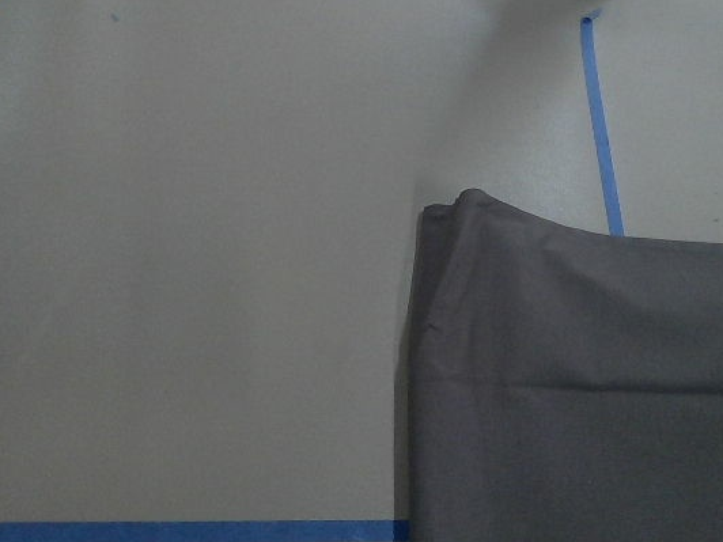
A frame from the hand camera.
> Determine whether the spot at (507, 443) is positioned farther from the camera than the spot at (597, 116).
No
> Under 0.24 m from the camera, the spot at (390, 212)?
No
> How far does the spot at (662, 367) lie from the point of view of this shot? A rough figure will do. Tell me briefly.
Roughly 0.36 m from the viewpoint.
